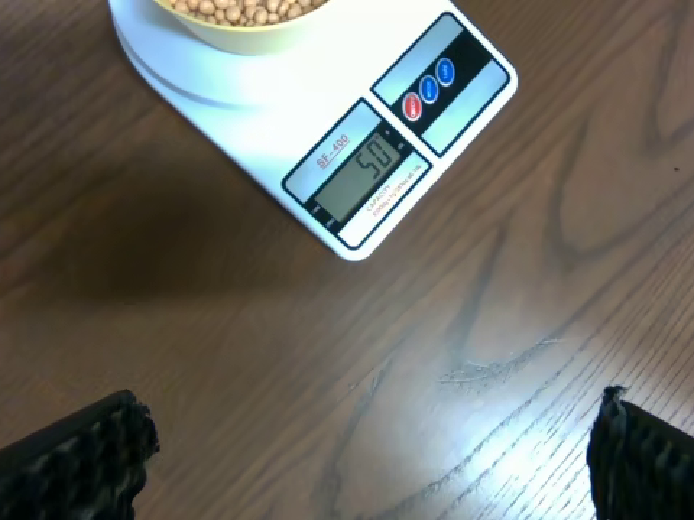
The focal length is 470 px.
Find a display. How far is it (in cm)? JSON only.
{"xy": [373, 163], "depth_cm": 26.3}
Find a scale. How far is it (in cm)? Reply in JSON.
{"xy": [344, 116], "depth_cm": 26.0}
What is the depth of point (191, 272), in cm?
26.7
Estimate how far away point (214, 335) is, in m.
0.264
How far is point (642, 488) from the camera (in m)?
0.083
